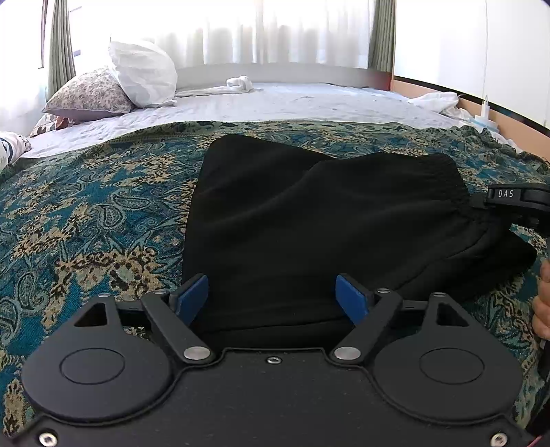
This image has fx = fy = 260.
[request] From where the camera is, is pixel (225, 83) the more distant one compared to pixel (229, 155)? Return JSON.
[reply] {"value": true}
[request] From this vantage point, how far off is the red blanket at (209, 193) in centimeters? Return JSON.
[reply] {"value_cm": null}
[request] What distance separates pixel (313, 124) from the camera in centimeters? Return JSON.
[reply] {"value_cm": 55.6}
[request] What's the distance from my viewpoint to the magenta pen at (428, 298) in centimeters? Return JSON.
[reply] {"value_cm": null}
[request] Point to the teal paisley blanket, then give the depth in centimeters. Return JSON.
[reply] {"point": [86, 220], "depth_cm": 23.0}
